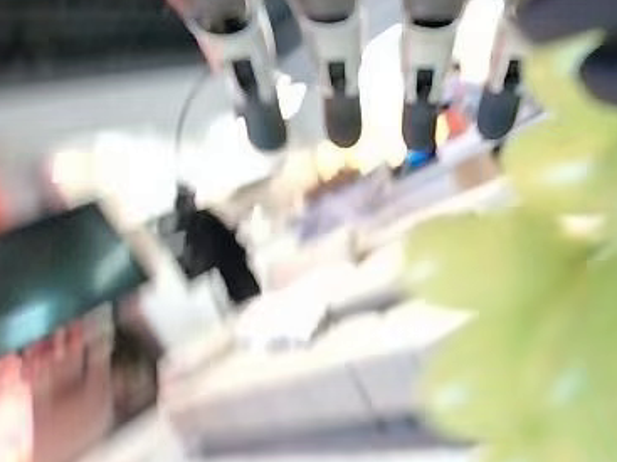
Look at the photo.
**Question:** What's the distance to pixel (537, 158) from the camera position in centimeters? A rough figure will do.
**Answer:** 11

**Question:** From this vantage point, how far off is pixel (553, 153) in centimeters? A rough figure will do.
**Answer:** 10

**Question:** Using depth, how far is pixel (318, 24) from pixel (604, 298) in centimeters? A rough figure will do.
**Answer:** 8

**Question:** Which is farther away in this picture, pixel (318, 24) or pixel (523, 4)?
**Answer:** pixel (318, 24)

**Question:** What distance separates pixel (488, 399) from pixel (523, 4) in centimeters? A rough figure will do.
**Answer:** 8

**Question:** What depth would a depth sensor at the camera report for pixel (589, 456) in centimeters? A rough figure will do.
**Answer:** 9

**Question:** Less than 4 cm from the camera: is that where pixel (488, 399) is? Reply YES or NO.
**Answer:** NO

